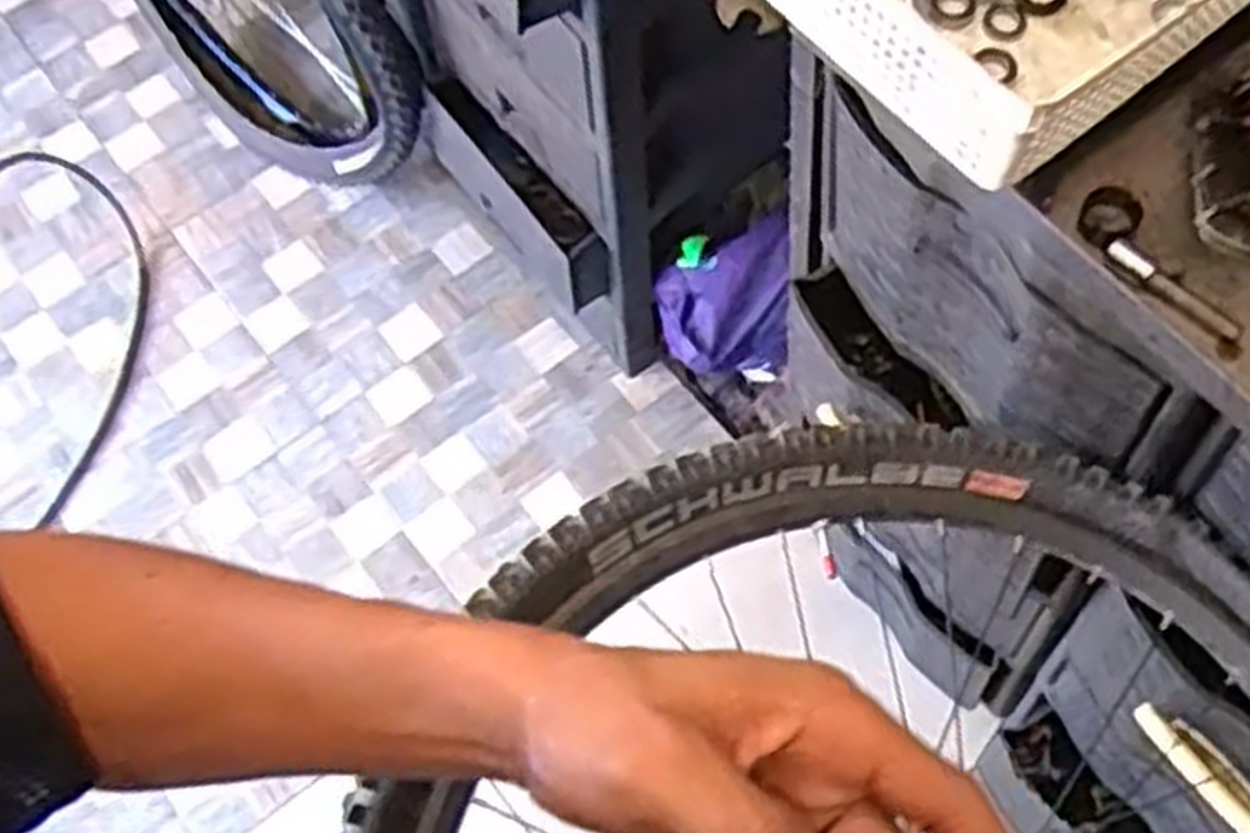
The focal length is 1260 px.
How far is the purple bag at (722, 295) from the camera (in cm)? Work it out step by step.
Edges: (767, 213), (767, 381)
True size ≈ 19.1 cm
Size in the image = 381 - 213 = 168 px
Distance = focal length · true size / size in the image = 1260 · 19.1 / 168 = 143.2 cm
